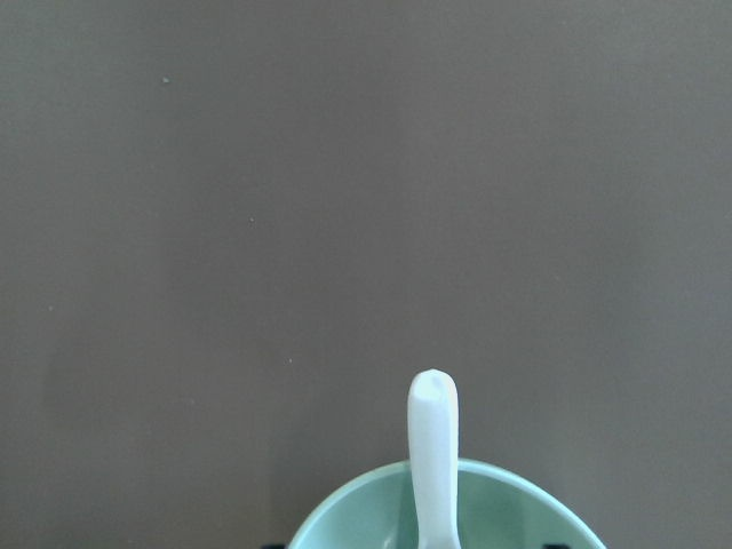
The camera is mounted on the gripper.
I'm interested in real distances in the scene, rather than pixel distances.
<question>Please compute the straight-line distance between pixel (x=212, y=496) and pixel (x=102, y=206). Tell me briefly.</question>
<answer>Straight line: 170 millimeters.</answer>
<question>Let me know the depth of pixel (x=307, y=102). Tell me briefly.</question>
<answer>Close to 274 millimeters.</answer>
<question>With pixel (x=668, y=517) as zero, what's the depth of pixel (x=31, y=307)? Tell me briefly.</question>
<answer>81 millimeters farther.</answer>
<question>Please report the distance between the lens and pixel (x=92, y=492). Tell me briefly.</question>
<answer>Approximately 287 millimeters.</answer>
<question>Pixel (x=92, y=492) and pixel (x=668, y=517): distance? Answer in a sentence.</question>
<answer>They're about 285 millimeters apart.</answer>
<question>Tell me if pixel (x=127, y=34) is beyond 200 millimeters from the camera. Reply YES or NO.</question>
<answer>YES</answer>
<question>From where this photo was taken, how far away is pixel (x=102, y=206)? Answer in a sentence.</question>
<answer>It's about 298 millimeters away.</answer>
